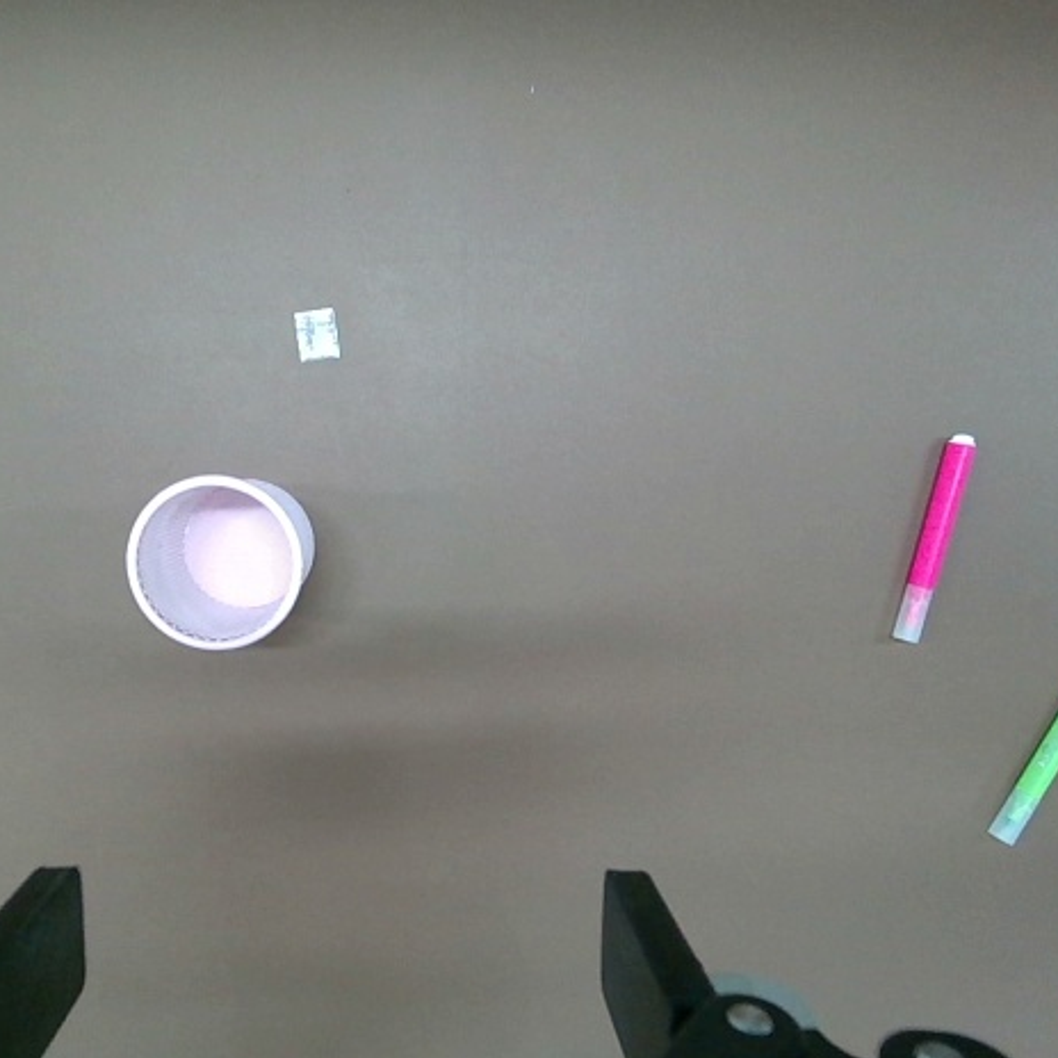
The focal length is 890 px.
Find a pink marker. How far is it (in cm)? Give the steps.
Pixel: (936, 539)
Opposite edges: (905, 641), (963, 434)
Apparent span = √((963 - 905)² + (641 - 434)²) = 215 px
Real span ≈ 13.0 cm
Depth = focal length · real span / apparent span = 890 · 13.0 / 215 = 53.8 cm
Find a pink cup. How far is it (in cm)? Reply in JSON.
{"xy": [220, 564], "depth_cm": 51.8}
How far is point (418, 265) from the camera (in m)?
0.518
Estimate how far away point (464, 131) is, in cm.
50.7
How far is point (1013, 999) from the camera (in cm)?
58.6
